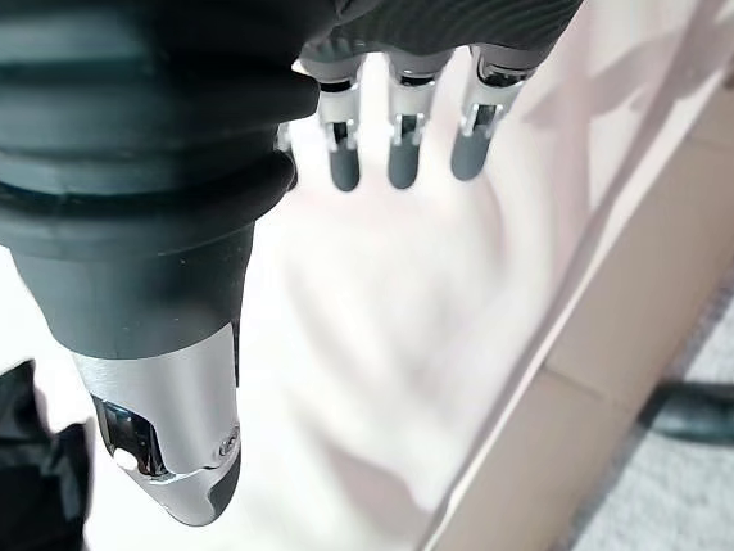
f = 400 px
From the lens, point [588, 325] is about 33.9 cm away.
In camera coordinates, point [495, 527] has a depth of 35.4 cm.
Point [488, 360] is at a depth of 31.7 cm.
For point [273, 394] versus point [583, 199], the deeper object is point [583, 199].
